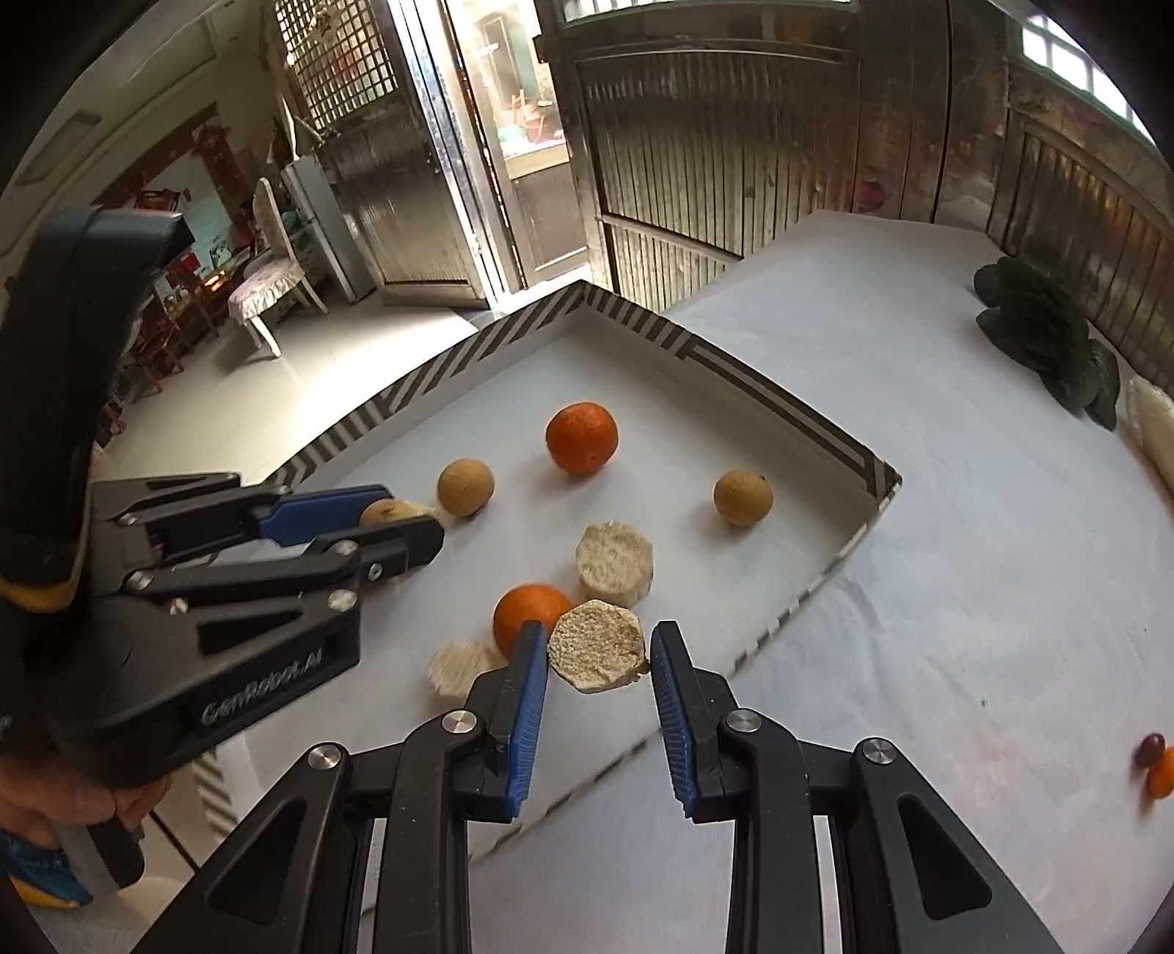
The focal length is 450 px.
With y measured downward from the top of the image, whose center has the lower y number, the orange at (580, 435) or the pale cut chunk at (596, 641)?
the orange
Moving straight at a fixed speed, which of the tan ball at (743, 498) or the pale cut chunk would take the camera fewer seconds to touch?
the pale cut chunk
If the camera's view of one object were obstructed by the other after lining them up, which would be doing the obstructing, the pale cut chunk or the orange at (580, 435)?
the pale cut chunk
